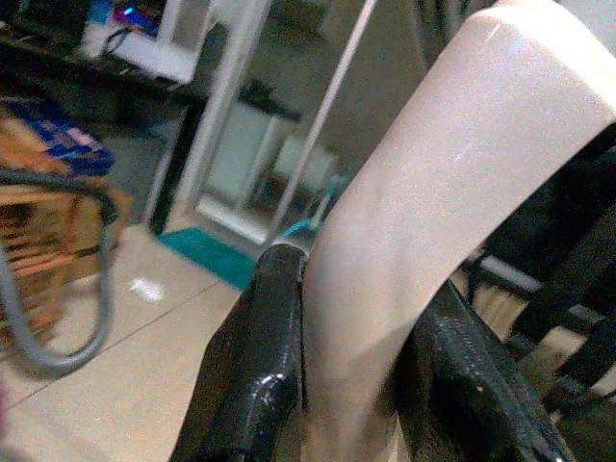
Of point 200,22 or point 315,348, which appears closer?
point 315,348

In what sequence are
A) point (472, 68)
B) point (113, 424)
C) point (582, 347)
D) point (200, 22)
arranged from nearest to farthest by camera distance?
point (472, 68) → point (582, 347) → point (113, 424) → point (200, 22)

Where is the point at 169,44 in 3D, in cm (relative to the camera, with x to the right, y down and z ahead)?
(-40.8, -54.6, 115.5)

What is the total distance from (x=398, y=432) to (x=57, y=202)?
1.095 meters

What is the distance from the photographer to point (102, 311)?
3.338 ft

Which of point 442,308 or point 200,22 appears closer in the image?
point 442,308

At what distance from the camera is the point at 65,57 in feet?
2.969

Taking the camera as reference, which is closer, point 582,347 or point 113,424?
point 582,347

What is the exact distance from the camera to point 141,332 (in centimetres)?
105.0

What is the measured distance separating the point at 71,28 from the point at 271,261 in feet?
3.610

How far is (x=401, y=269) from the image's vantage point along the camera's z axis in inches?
2.38

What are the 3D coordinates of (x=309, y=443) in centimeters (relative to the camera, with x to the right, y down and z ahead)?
(0.1, 4.1, 7.3)

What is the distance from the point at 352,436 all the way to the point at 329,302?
0.089 feet

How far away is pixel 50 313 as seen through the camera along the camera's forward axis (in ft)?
2.904

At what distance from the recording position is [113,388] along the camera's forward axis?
0.879 meters

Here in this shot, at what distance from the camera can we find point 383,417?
0.071 meters

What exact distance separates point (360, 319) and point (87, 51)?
1268 millimetres

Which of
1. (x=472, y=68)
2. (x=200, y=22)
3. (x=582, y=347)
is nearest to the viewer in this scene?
(x=472, y=68)

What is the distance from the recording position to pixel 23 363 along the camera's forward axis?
0.860 meters

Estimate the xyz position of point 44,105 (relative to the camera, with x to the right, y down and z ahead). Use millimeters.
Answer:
(-699, -326, 1032)

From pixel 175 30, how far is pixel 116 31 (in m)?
0.170

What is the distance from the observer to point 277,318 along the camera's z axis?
0.196 feet

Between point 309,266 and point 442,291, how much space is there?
23mm
